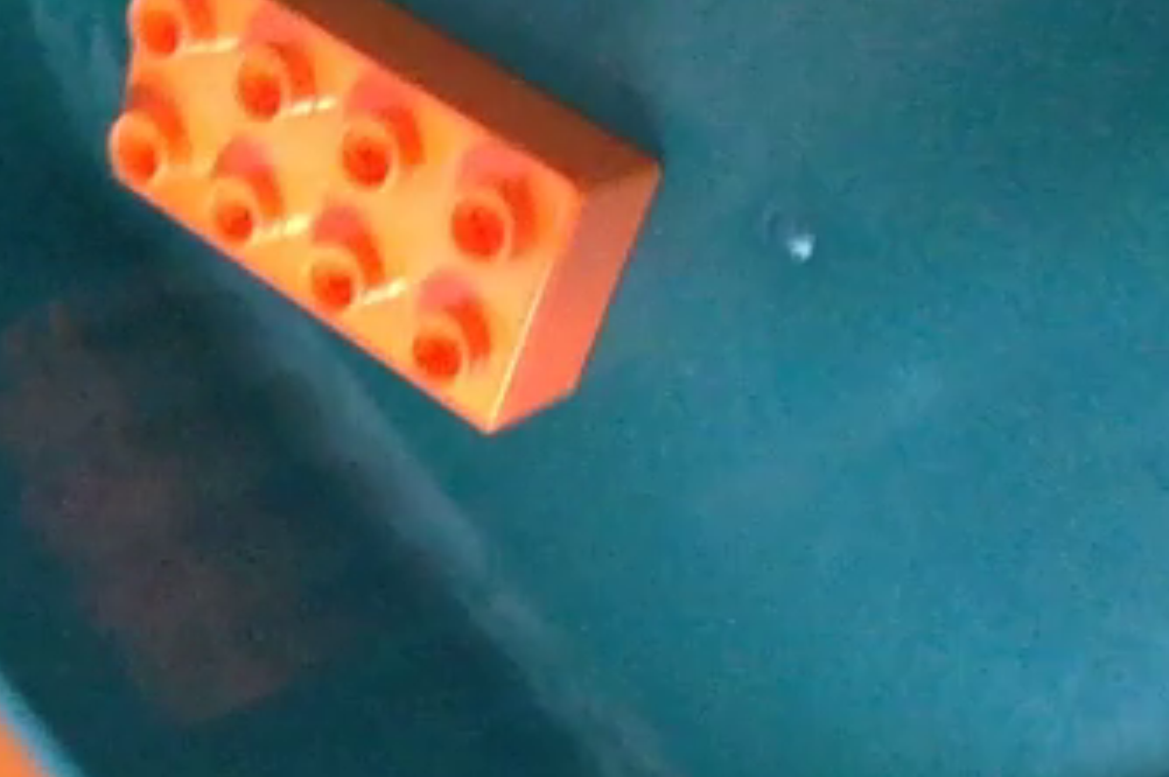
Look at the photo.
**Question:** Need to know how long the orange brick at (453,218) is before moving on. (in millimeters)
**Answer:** 65 millimeters, roughly.

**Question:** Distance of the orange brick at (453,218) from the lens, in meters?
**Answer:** Depth: 0.152 meters.

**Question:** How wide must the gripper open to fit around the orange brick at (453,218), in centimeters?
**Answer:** I'd put it at 3.5 centimeters.

